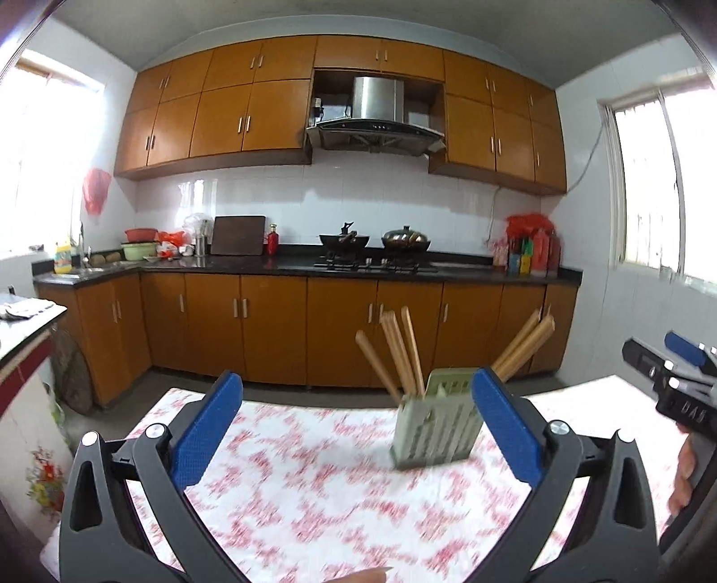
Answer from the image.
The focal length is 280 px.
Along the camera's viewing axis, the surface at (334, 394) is 1.57 metres out.
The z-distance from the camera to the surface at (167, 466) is 0.05 metres.
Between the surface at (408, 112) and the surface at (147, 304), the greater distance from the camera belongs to the surface at (408, 112).
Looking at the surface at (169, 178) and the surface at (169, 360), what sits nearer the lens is the surface at (169, 360).
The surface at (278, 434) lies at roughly 0.40 metres from the camera.
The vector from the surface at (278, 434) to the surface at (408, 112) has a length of 2.18 metres.
